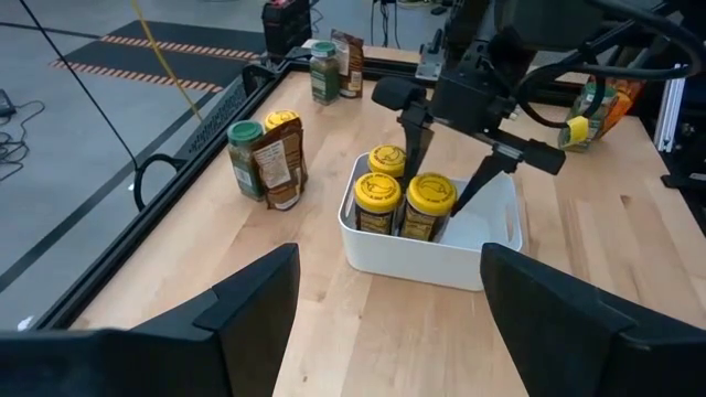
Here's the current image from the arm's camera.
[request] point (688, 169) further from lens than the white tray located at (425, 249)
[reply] Yes
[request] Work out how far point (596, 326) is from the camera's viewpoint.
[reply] About 6.1 centimetres
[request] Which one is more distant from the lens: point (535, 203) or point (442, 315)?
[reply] Point (535, 203)
